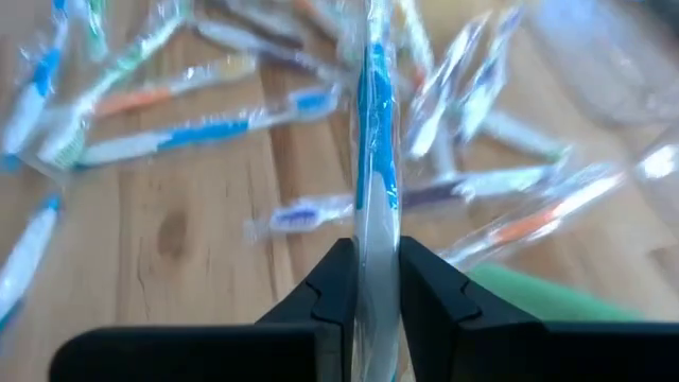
1. Distance from camera: which is greater, the surface at <466, 289> or the surface at <69, 142>?
surface at <69, 142>
2. Need the farther of the surface at <206, 84> and the surface at <655, 56> from the camera.
surface at <655, 56>
3. Is the camera more than 0.3 m away from the surface at <446, 205>?
No.
4. Estimate how far from the lens the surface at <550, 209> is. Give it in m. Number only.
0.223
5. How far from the camera would you say the surface at <506, 255> is? Give it in m. Number only.
0.205
6. If you measured straight from the surface at <550, 209> to the surface at <69, 142> with a ruler, what would you get? Give it in m. Number only.
0.304
7. Estimate how far the surface at <206, 84> lies from the surface at <446, 205> in the physical scene. Give it in m. Number only.
0.195
